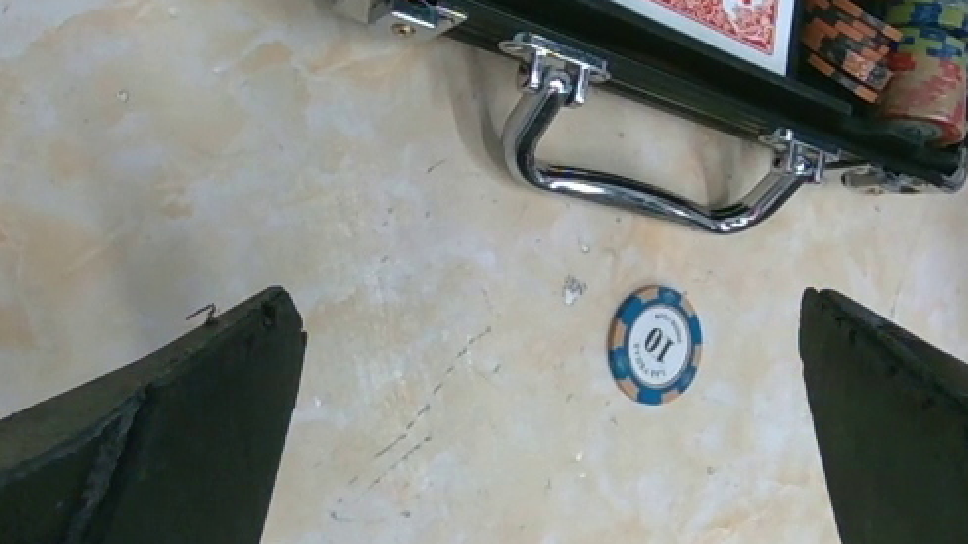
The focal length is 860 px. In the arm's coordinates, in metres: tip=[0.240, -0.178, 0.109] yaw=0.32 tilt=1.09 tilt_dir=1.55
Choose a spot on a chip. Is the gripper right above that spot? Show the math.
Chip: at (654, 327)
Going straight down, the gripper lands at: (350, 307)
Offset right in the picture ≈ 0.107 m
Offset up in the picture ≈ -0.007 m
Picture right, in the arm's axes = (cos(yaw), sin(yaw)) = (cos(0.32), sin(0.32)) = (0.949, 0.315)
Picture up, in the arm's axes = (-sin(yaw), cos(yaw)) = (-0.315, 0.949)
Move = offset right × picture right + offset up × picture up = 0.107 × (0.949, 0.315) + (-0.007) × (-0.315, 0.949) = (0.104, 0.027) m
Goal = tip + move = (0.240, -0.178) + (0.104, 0.027) = (0.344, -0.151) m
Distance to move = √(0.104² + 0.027²) = 0.107 m
Lined up (within 0.02 m)? 0.107 ≥ 0.02, so no
